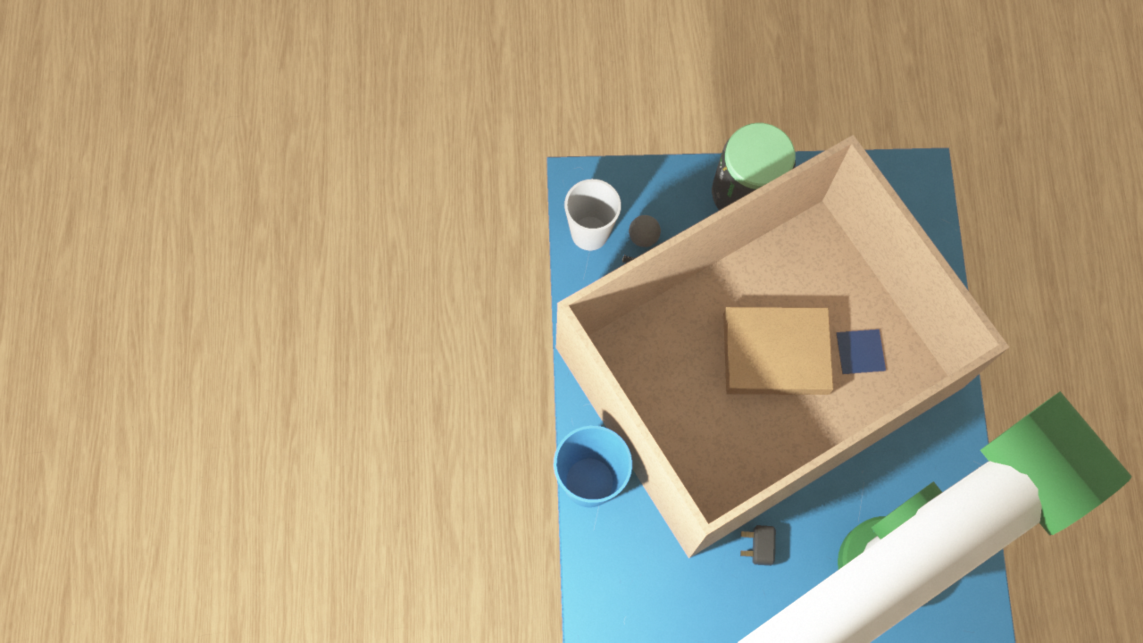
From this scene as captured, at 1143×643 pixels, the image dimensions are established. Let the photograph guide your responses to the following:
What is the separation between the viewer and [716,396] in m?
1.626

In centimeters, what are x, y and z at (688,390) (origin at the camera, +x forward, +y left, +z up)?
(162.8, -14.1, -8.4)

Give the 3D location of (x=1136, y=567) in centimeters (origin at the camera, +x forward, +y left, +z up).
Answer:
(227.0, -95.5, -41.6)

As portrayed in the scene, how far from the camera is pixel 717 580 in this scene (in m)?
1.561

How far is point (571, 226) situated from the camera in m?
1.625

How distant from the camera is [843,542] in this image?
5.131ft

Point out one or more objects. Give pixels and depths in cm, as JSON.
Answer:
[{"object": "tile", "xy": [861, 351], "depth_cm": 164.6}, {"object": "ball", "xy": [644, 230], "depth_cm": 165.3}]

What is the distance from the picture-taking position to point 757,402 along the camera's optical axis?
1625mm

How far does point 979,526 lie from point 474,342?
1.381 metres

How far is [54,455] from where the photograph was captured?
228.7 cm

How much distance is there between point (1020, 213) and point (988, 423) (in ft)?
1.339

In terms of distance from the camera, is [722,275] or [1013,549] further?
[1013,549]

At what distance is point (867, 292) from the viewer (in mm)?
1672

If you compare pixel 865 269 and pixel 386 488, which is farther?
pixel 386 488

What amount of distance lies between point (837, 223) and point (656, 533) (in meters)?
0.458

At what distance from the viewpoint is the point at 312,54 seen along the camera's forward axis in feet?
8.315

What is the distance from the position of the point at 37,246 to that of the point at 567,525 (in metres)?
1.314

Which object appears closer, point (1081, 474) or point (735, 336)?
point (1081, 474)
